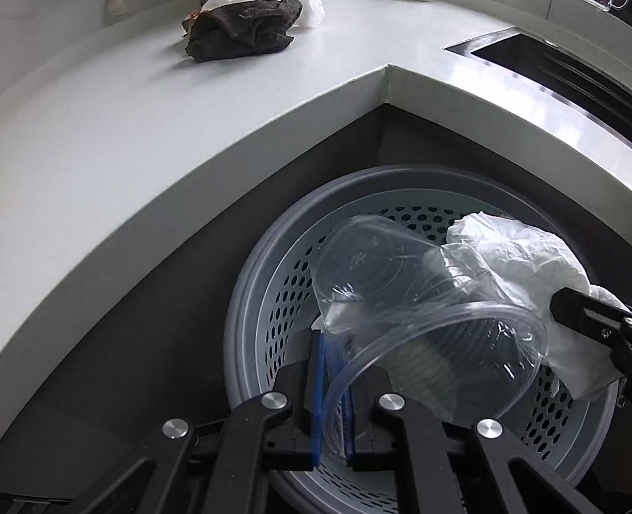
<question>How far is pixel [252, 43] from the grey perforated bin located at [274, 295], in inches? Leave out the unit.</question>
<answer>8.0</answer>
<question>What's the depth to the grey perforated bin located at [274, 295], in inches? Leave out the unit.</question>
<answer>8.3</answer>
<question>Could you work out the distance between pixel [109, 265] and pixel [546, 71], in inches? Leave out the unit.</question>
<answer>27.9</answer>
